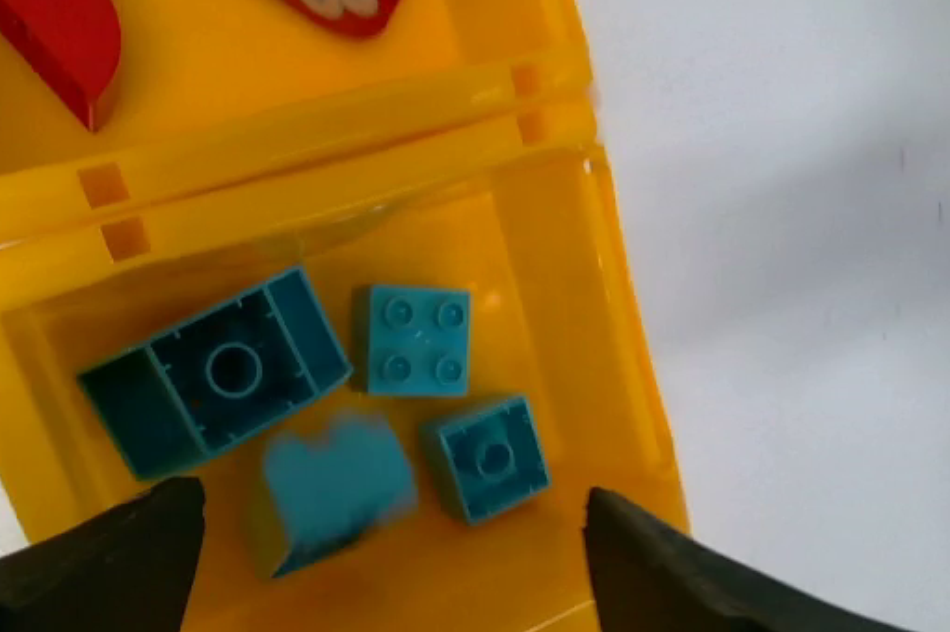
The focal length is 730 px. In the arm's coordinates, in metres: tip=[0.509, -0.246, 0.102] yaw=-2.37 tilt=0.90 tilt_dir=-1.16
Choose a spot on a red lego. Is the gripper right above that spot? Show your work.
Red lego: pixel (56, 15)
Going straight down, the gripper lands at: (341, 482)
Gap right in the image ~ -0.062 m
Gap up in the image ~ 0.105 m
Image right, in the arm's axes = (cos(yaw), sin(yaw)) = (cos(-2.37), sin(-2.37)) = (-0.717, -0.697)
Image up, in the arm's axes = (-sin(yaw), cos(yaw)) = (0.697, -0.717)
Move = gap right * image right + gap up * image up = -0.062 * (-0.717, -0.697) + 0.105 * (0.697, -0.717) = (0.118, -0.032) m
Goal = tip + move = (0.509, -0.246) + (0.118, -0.032) = (0.627, -0.278) m
Distance to move = sqrt(0.118**2 + (-0.032)**2) = 0.122 m
Lined up (within 0.02 m)? 0.122 >= 0.02, so no
